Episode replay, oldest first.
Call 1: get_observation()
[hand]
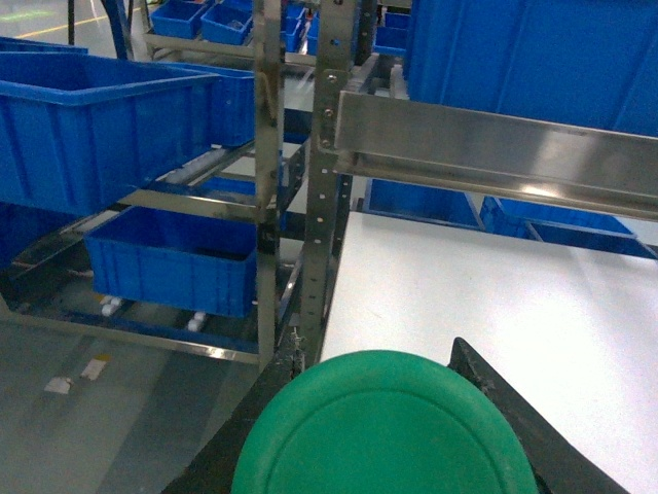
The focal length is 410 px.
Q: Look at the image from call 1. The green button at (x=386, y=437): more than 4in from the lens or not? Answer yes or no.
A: No
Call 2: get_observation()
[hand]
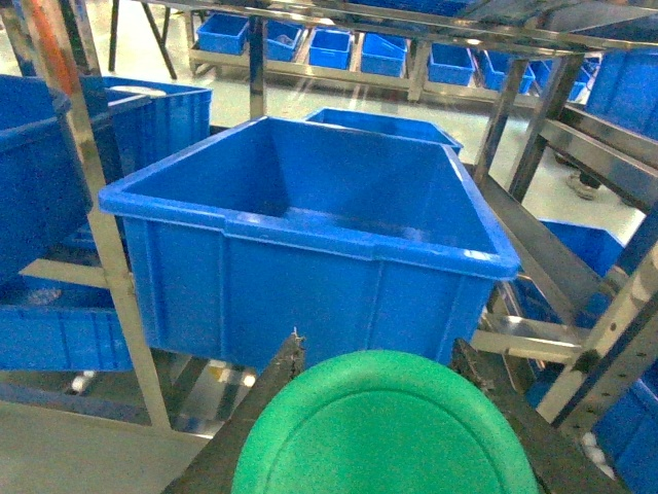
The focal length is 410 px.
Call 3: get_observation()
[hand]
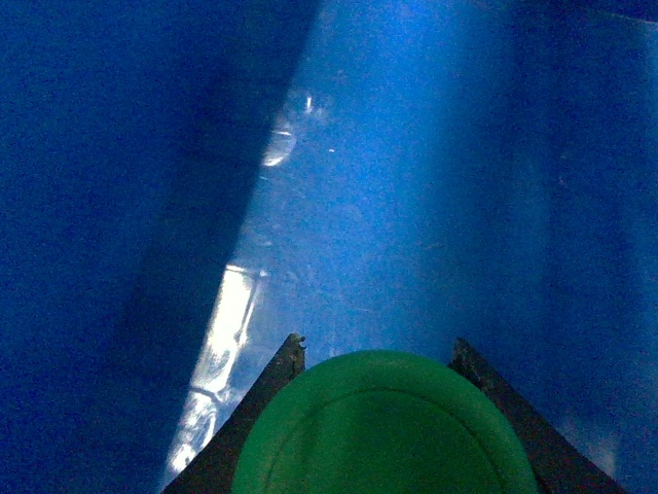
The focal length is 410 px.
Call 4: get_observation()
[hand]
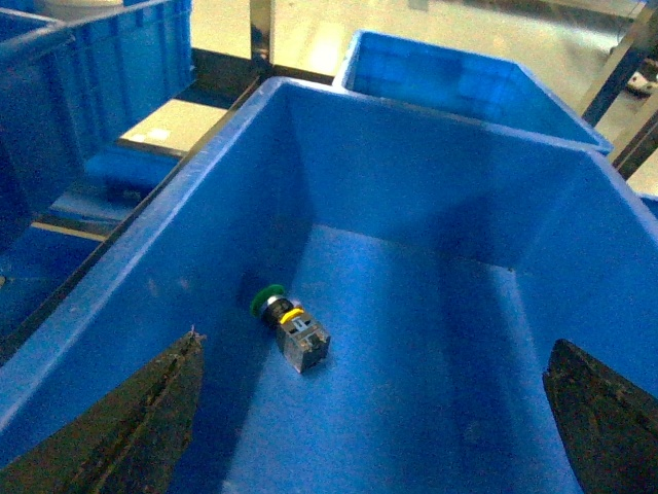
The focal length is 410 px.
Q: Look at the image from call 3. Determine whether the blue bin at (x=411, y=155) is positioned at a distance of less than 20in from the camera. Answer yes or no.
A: Yes
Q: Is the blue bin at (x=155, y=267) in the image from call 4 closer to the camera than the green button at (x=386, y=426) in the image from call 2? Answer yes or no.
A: No
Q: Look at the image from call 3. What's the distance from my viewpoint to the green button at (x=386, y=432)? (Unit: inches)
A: Approximately 2.4in
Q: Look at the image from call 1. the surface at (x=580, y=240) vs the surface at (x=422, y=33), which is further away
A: The surface at (x=580, y=240)
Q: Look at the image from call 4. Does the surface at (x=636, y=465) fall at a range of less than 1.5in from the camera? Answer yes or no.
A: No
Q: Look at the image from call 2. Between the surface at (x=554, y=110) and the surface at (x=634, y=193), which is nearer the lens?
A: The surface at (x=634, y=193)
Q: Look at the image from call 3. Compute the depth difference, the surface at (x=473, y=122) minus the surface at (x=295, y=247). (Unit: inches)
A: Approximately 1.5in
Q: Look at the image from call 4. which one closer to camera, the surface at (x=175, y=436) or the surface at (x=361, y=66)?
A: The surface at (x=175, y=436)
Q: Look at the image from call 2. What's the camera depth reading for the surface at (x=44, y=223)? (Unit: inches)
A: Approximately 21.4in
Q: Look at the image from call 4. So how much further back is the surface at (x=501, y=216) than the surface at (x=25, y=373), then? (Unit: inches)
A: Approximately 13.1in
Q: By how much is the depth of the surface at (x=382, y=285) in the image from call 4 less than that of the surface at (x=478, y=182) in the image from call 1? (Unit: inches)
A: 2.8in
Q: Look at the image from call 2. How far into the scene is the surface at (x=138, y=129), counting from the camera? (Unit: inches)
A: Approximately 30.2in
